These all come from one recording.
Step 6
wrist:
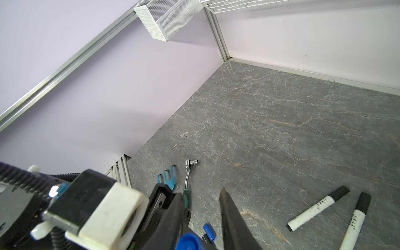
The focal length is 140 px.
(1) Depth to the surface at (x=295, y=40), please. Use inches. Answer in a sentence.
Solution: The camera is 17.9 inches from the surface at (x=295, y=40).
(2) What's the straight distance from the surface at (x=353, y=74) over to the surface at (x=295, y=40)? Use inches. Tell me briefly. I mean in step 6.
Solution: Around 7.2 inches, point to point.
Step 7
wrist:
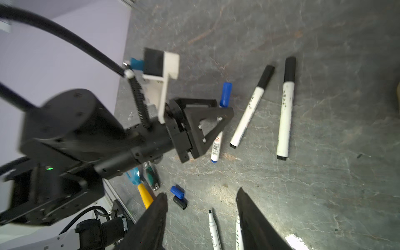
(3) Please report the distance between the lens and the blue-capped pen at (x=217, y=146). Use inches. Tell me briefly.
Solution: Roughly 10.0 inches.
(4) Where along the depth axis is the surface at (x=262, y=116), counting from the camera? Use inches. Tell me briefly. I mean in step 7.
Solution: Around 8.9 inches.
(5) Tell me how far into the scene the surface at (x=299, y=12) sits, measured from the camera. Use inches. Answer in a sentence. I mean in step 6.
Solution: The depth is 15.8 inches.
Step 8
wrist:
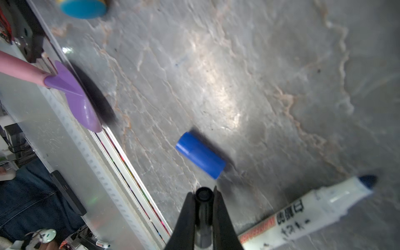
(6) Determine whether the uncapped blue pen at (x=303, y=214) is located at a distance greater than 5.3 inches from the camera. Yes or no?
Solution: No.
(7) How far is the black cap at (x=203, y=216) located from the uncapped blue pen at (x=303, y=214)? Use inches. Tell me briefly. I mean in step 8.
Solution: 2.1 inches
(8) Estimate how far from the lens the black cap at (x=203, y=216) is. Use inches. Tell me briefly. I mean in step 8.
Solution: Roughly 3.3 inches from the viewpoint.
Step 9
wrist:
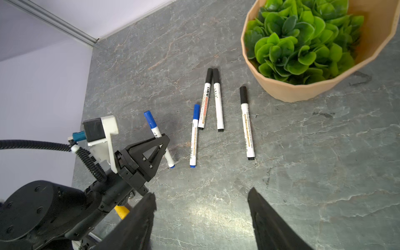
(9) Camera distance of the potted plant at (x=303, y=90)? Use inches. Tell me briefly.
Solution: Somewhere near 6.0 inches.
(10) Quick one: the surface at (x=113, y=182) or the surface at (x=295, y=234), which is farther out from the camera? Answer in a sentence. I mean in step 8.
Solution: The surface at (x=113, y=182), it's more distant.
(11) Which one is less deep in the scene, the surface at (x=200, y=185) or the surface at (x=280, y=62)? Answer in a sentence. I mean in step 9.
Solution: The nearer one is the surface at (x=280, y=62).
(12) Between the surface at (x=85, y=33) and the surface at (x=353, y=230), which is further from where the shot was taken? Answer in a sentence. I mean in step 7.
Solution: The surface at (x=85, y=33) is deeper.
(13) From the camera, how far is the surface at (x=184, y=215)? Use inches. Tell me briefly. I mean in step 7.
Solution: About 12.3 inches from the camera.
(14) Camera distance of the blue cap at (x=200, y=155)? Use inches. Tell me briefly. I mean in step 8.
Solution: 3.7 inches or so.
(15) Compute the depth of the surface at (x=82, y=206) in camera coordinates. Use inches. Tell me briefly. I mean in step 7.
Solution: Close to 7.3 inches.
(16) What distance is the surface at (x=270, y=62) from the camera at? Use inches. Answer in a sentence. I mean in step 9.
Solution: The surface at (x=270, y=62) sits about 6.3 inches away.
